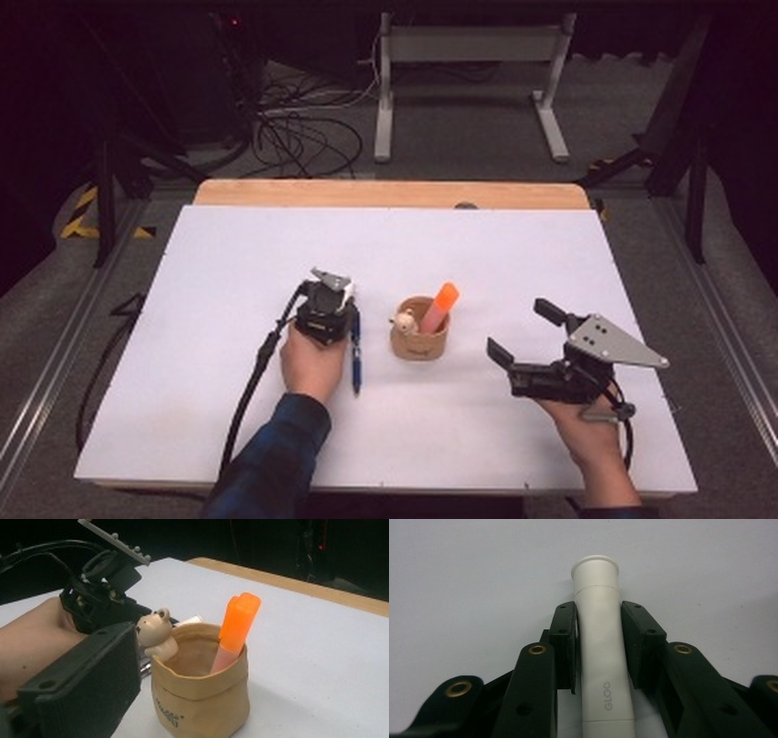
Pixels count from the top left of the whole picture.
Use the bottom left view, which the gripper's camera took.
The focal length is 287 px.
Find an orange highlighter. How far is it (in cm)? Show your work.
Location: (235, 623)
Edge pixels: (222, 629), (246, 639)
Size in the image = √((246 - 222)² + (639 - 629)²) = 26 px
Actual size ≈ 1.8 cm
Distance = focal length · actual size / size in the image = 287 · 1.8 / 26 = 19.9 cm
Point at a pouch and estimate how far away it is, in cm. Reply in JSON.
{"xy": [198, 701], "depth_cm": 19.5}
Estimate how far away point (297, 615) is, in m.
0.42
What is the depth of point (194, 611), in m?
0.45
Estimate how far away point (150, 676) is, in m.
0.31
